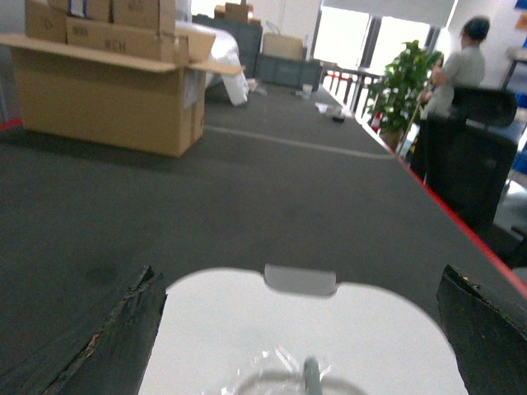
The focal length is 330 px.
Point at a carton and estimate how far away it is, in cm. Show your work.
Location: (149, 14)
Edge pixels: (113, 16), (175, 16)
Size in pixels = 175 - 113 = 62 px
Actual size ≈ 15.6 cm
Distance = focal length · actual size / size in pixels = 330 · 15.6 / 62 = 83.0 cm
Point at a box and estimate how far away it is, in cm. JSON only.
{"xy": [44, 20], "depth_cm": 86.1}
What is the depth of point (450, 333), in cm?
9.6
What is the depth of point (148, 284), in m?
0.088
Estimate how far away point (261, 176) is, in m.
0.942
